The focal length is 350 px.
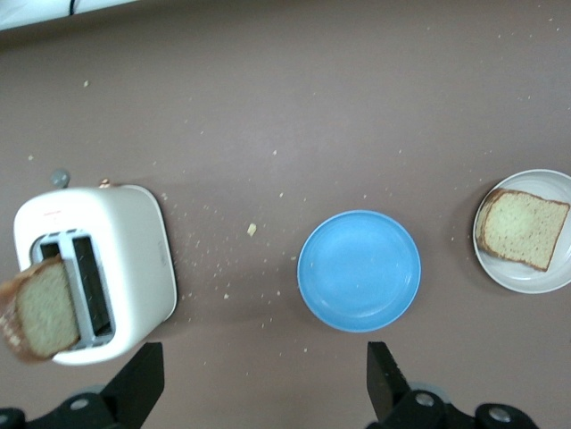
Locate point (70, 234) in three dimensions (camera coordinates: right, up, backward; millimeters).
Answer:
(-267, -20, -422)

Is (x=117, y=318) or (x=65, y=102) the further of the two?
(x=65, y=102)

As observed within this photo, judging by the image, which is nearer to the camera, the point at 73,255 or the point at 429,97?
the point at 73,255

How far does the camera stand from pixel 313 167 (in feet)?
1.860

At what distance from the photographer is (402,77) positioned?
0.554 metres

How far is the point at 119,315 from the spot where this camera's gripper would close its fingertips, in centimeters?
33.4

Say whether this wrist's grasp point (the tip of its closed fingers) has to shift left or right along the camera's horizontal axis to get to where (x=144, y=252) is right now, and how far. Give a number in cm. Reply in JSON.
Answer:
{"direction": "left", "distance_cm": 19.0}

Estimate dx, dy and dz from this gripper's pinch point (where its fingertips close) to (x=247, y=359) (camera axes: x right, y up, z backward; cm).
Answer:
(-6.0, -18.1, -42.9)

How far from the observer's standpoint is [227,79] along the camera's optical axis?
1.830 ft

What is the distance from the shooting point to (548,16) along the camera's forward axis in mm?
543

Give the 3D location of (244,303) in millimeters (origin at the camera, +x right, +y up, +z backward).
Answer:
(-73, -144, -586)

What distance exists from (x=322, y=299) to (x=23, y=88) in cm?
60.3

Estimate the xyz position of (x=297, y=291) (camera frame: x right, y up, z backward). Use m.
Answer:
(0.016, -0.123, -0.583)

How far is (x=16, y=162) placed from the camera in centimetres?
57.4

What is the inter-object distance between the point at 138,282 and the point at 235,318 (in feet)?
0.634

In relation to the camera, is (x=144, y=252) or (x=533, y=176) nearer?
(x=144, y=252)

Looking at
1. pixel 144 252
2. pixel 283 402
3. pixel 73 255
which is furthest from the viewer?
pixel 283 402

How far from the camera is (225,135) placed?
56.5cm

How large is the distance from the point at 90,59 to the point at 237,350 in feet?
1.775

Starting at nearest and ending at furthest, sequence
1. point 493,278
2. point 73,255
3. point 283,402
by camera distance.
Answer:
point 73,255
point 493,278
point 283,402

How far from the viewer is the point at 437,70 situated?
0.552 metres

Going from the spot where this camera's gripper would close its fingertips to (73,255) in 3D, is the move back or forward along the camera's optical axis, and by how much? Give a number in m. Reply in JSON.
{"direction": "forward", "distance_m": 0.261}

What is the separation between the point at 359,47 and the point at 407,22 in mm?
86

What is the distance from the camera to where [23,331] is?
1.176ft

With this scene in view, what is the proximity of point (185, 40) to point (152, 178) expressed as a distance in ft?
0.750

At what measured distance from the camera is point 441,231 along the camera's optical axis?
572 millimetres

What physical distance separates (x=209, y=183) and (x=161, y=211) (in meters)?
0.094
